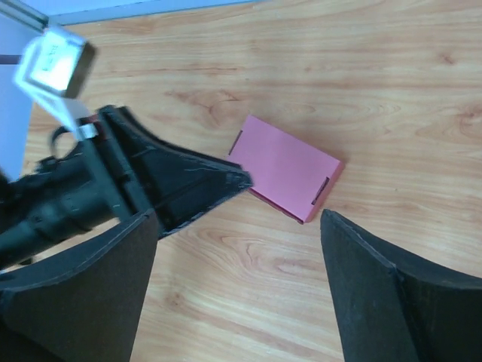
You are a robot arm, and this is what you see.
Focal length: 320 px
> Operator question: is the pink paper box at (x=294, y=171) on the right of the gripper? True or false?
true
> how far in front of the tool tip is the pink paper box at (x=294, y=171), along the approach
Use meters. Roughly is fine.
0.16 meters
